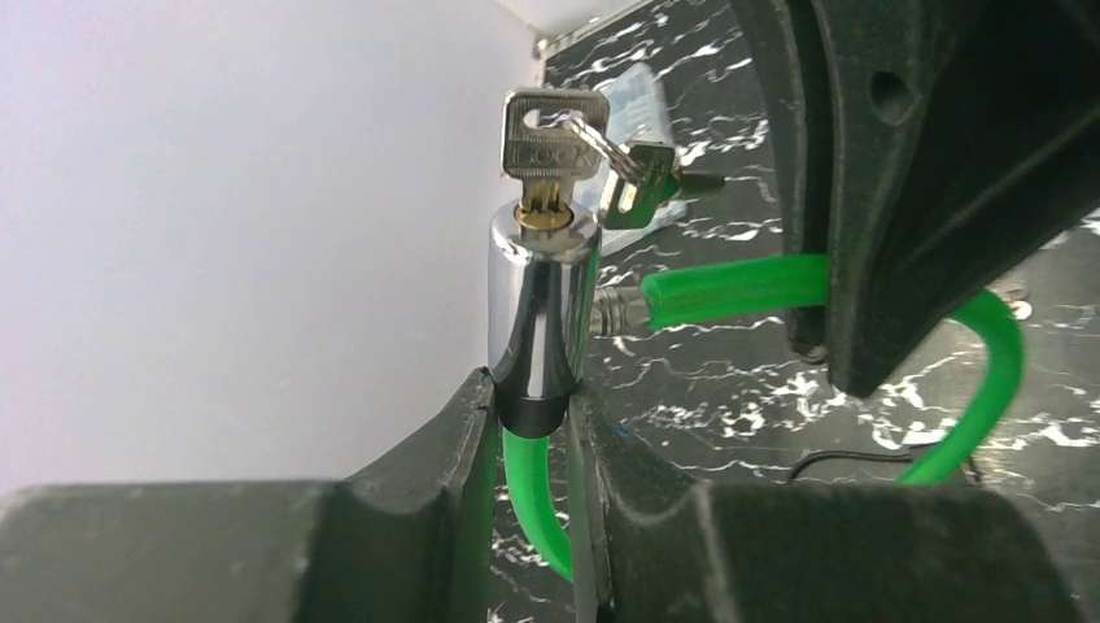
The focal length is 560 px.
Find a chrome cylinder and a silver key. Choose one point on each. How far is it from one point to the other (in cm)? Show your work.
Chrome cylinder: pixel (544, 262), depth ≈ 10.5 cm
Silver key: pixel (548, 158), depth ≈ 9.9 cm
Difference across the image ≈ 1.8 cm
Depth difference = 10.5 - 9.9 = 0.6 cm
Straight-line distance = √(difference across the image² + depth difference²) = √(1.8² + 0.6²) = 1.9 cm
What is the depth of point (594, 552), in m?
0.06
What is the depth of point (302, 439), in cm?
64.8
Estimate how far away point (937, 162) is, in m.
0.10
